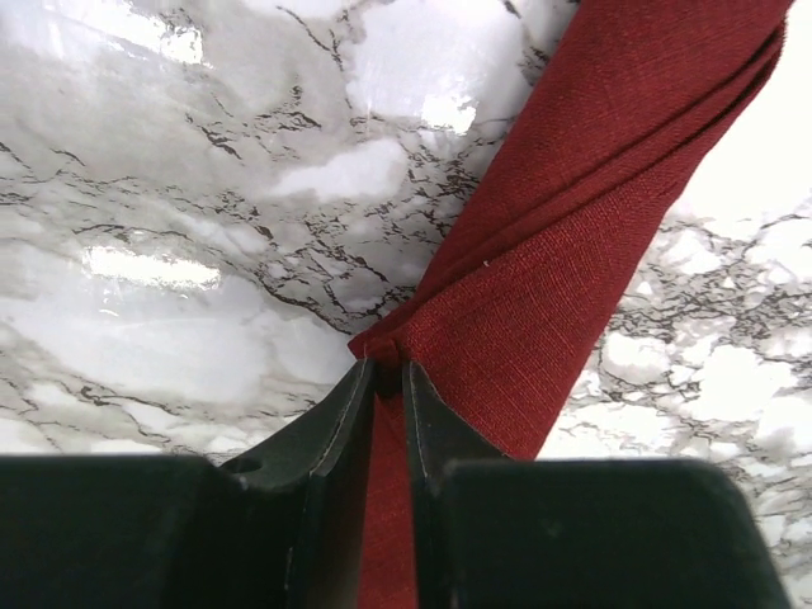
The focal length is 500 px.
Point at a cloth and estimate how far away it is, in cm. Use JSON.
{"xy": [647, 81], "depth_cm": 13.7}
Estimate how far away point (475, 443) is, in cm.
8.6
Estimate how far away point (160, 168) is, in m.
0.139
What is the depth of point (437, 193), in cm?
16.1
